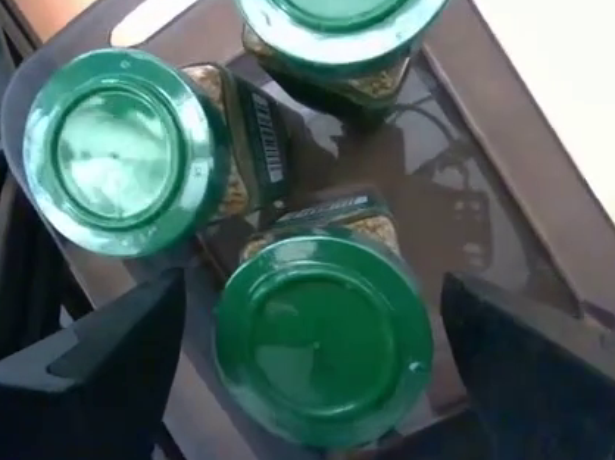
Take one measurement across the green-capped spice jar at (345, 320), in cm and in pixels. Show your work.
Actual size ≈ 4.2 cm
Edge pixels: (218, 363), (418, 297)
Size in the image = √((418 − 218)² + (363 − 297)²) = 211 px
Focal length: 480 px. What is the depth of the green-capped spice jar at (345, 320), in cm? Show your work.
Depth = focal length × actual size / size in the image = 480 × 4.2 / 211 = 9.6 cm
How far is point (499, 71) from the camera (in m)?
0.189
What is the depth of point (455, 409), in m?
0.187
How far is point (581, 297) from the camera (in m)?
0.194
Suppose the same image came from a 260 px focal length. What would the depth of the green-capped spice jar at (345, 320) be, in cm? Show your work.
Depth = focal length × actual size / size in the image = 260 × 4.2 / 211 = 5.2 cm
